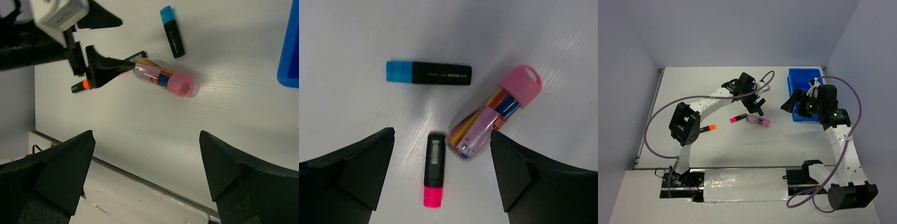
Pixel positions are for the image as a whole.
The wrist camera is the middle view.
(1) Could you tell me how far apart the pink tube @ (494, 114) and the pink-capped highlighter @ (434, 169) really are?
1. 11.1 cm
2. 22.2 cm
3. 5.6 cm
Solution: 1
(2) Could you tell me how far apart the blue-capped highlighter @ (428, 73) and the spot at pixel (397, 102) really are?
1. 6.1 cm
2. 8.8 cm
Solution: 1
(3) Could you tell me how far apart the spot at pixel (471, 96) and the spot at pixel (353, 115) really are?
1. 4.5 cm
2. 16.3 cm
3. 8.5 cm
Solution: 2
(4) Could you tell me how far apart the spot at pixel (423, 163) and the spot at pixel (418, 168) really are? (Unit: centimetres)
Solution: 1.0 cm.
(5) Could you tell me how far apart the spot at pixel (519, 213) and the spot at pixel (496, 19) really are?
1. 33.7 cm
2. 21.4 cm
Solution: 2
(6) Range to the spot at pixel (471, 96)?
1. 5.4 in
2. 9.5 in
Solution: 2
